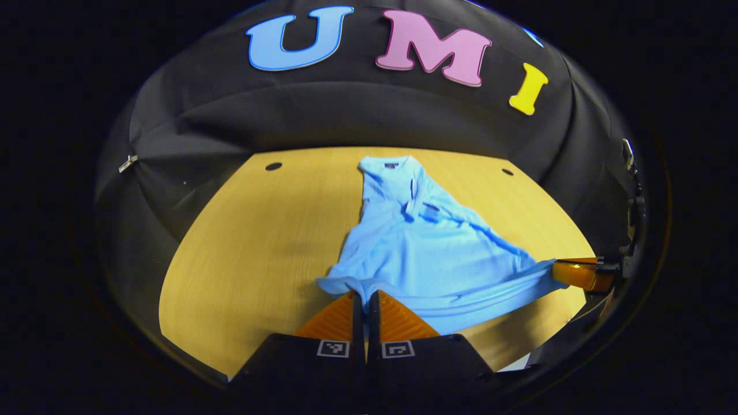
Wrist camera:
Operator: Report the depth value at the spot at (380, 167). A rough figure will do.
Robot: 49cm
Operator: Judging by depth only, is the spot at (266, 208) nearer to the viewer than the spot at (316, 96)?
Robot: Yep
Operator: How distant is the spot at (376, 163) from the spot at (316, 96)? A rough figure will do.
Robot: 29cm
Operator: which is nearer, the spot at (295, 249) or the spot at (376, 163)
Robot: The spot at (295, 249)
Operator: At what distance from the camera does the spot at (281, 299) appear? A rough figure will do.
Robot: 21cm
Operator: Measure how far the spot at (295, 249) and the spot at (266, 208) are from each other. A rough figure will do.
Robot: 15cm
Operator: Looking at this photo, what's the depth of the spot at (410, 185)? A rough figure will do.
Robot: 42cm
